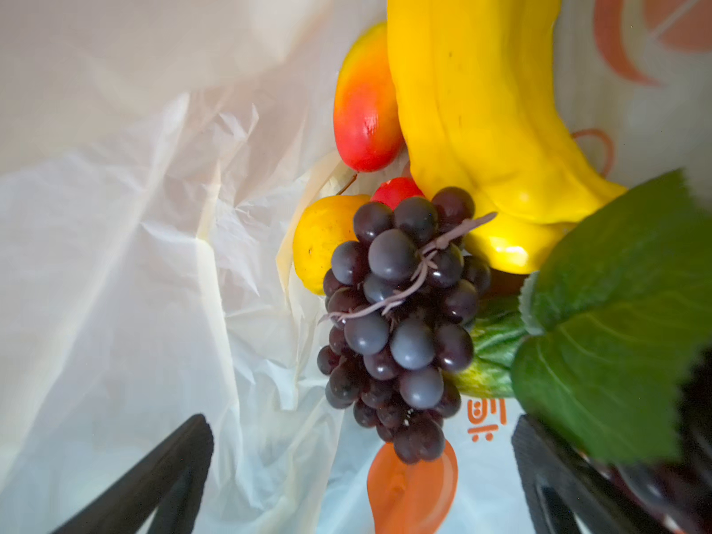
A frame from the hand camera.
Give me the range from the camera to the green patterned fruit seen at x=495, y=351. (in mm) Use a full sentence.
The depth of the green patterned fruit seen at x=495, y=351 is 138mm.
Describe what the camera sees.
Several pieces of what looks like artificial fruit, including bananas and dark purple grapes, sit on a whitish plastic bag with orange printing. A large green leaf is on the right, and two dark gripper fingers show at the lower part of the view.
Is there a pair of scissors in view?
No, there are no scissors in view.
The green patterned fruit seen at x=495, y=351 from the spot at pixel x=404, y=392, distance, in mm? Use a full sentence.
The vector from the green patterned fruit seen at x=495, y=351 to the spot at pixel x=404, y=392 has a length of 48mm.
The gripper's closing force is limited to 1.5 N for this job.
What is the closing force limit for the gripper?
1.5 N
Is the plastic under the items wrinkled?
Yes, the whitish plastic has visible creases and wrinkles.
What's the camera depth reading for the grapes seen at x=406, y=327, in mm? Use a full sentence.
The z-distance from the camera to the grapes seen at x=406, y=327 is 119mm.
